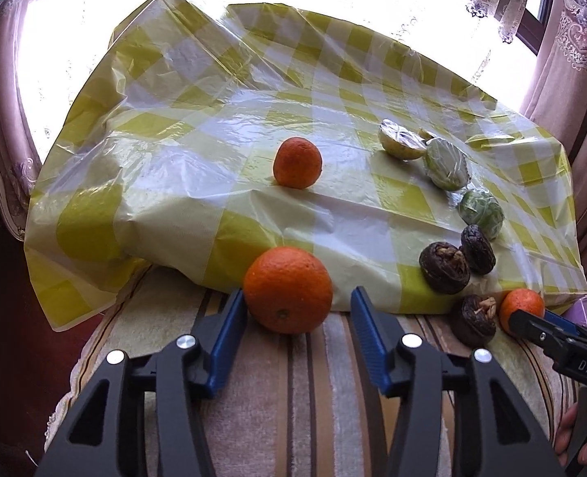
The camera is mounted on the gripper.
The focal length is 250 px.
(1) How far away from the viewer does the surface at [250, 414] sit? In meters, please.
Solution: 0.082m
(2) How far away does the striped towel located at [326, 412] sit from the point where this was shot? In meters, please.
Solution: 0.087m
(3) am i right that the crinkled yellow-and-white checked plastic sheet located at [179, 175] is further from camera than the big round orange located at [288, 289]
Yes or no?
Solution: yes
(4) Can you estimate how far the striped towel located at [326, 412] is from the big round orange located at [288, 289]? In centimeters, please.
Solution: 5.7cm
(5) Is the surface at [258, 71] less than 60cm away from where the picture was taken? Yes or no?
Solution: yes
